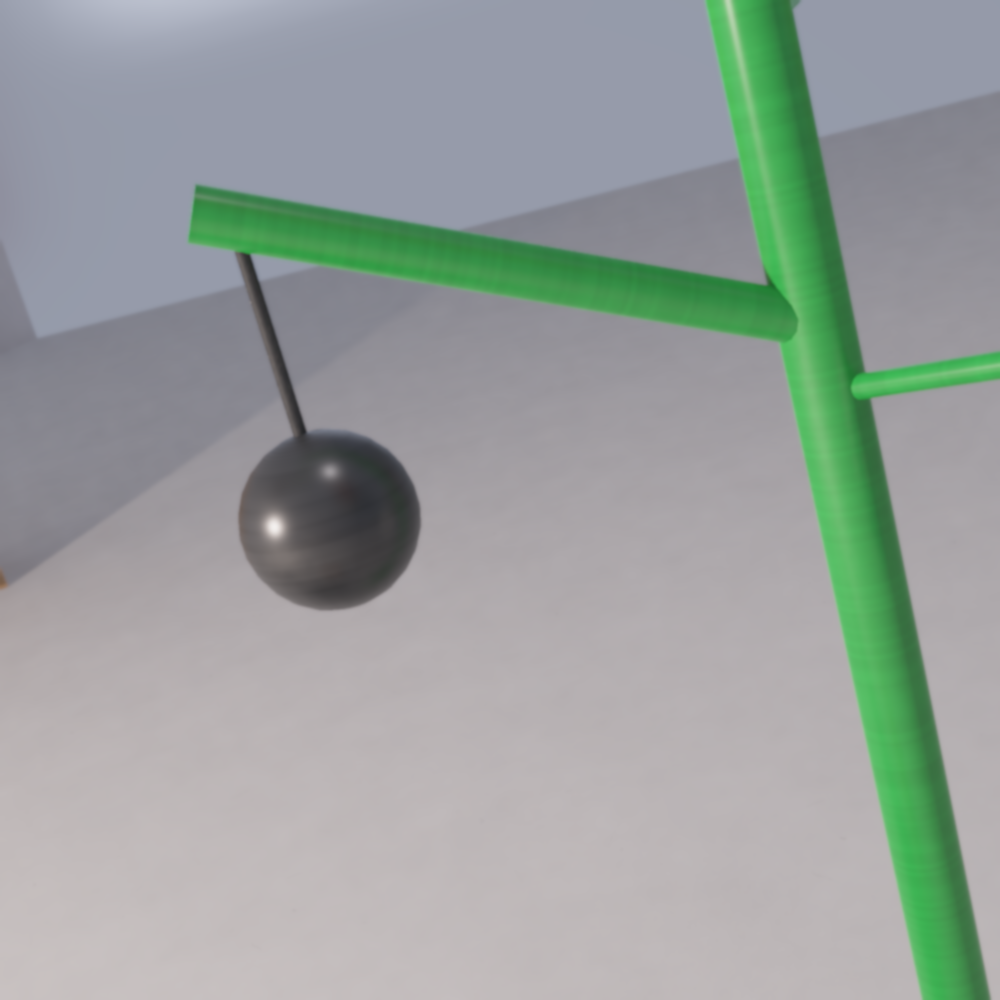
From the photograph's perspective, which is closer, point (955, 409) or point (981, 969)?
point (981, 969)

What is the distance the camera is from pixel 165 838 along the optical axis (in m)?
0.934

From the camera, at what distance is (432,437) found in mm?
1843

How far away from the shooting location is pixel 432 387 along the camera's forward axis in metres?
2.167

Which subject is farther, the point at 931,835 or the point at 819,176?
the point at 931,835

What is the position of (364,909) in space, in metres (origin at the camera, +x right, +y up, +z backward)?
(-0.075, -0.227, -0.783)

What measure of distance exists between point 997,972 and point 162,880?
50.8 centimetres

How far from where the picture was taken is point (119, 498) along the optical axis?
2008mm

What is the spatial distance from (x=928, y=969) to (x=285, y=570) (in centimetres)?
21.7

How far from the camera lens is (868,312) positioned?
6.082ft

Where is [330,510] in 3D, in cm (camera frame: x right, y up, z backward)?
(-3.7, -0.2, -31.0)

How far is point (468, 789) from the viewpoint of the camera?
885 mm

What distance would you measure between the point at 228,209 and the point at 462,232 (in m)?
0.053

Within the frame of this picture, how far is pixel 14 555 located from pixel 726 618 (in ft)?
3.745

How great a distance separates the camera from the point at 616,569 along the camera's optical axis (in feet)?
3.901

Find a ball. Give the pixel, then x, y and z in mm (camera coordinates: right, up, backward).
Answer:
[329, 519], at (-38, -4, -310)

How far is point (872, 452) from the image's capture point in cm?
34.9

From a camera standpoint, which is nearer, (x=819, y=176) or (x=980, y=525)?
(x=819, y=176)
